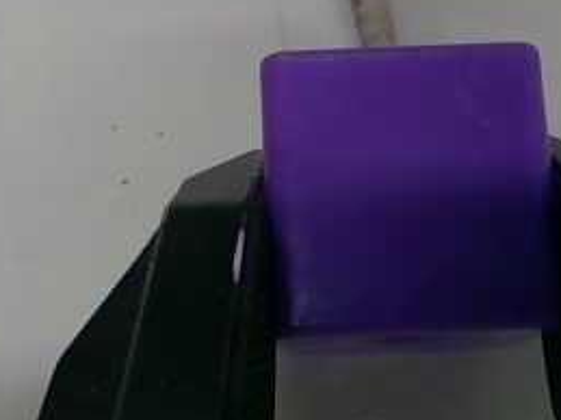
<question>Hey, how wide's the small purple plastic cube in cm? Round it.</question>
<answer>Probably around 3 cm.</answer>
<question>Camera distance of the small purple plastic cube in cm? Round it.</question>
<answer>8 cm or so.</answer>
